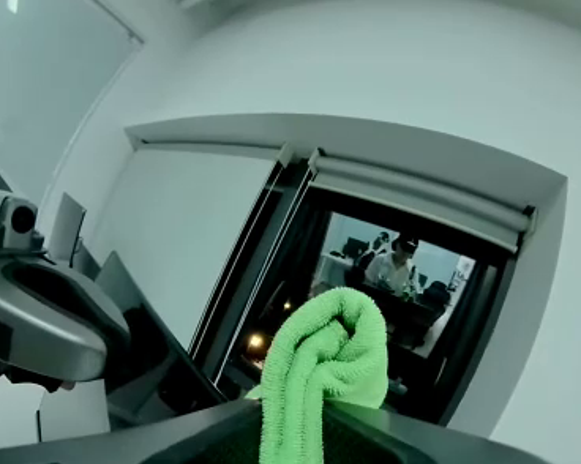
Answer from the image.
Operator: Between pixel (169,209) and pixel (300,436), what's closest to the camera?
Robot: pixel (300,436)
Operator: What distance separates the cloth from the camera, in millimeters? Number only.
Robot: 77
